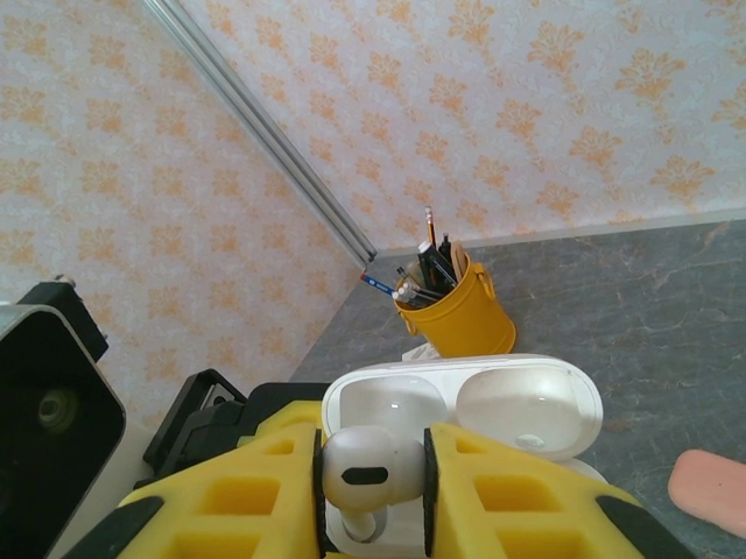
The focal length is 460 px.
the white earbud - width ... 0.7 in
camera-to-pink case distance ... 11.8 in
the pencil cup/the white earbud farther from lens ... The pencil cup
